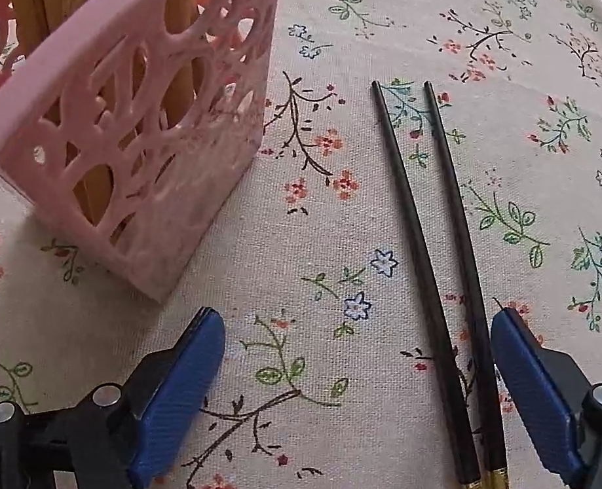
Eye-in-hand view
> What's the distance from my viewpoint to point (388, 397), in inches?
about 4.8 in
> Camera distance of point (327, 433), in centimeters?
about 11.6 cm
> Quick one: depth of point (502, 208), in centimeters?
about 14.7 cm
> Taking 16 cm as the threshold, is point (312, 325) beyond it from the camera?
nope
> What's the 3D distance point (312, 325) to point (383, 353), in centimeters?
about 2.4 cm
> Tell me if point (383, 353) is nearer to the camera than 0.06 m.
nope
